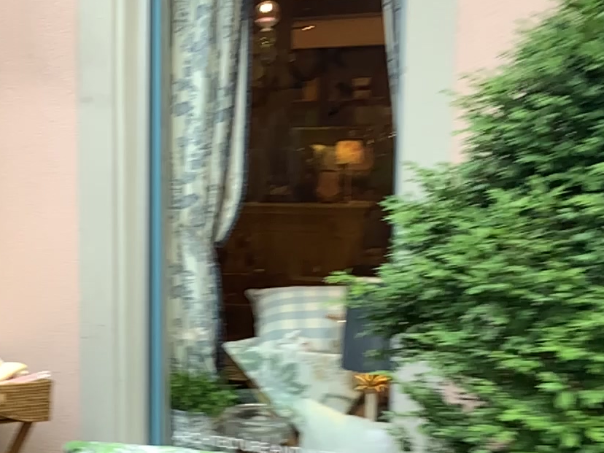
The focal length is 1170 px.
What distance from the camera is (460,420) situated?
2.12 m

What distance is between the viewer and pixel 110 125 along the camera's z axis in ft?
11.8

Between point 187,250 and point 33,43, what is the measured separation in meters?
0.83

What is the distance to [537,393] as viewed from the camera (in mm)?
2026

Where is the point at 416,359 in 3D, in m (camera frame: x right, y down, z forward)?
(0.23, 0.27, 2.42)

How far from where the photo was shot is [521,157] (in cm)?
223

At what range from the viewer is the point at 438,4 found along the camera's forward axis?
10.4 ft

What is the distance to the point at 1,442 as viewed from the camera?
3834mm

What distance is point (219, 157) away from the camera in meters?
3.85

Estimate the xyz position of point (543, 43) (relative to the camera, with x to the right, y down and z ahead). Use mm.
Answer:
(448, -343, 2304)

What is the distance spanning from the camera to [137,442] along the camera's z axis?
3649mm

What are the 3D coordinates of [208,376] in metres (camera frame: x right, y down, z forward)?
(-0.31, 0.50, 3.87)

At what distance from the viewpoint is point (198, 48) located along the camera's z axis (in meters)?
3.80
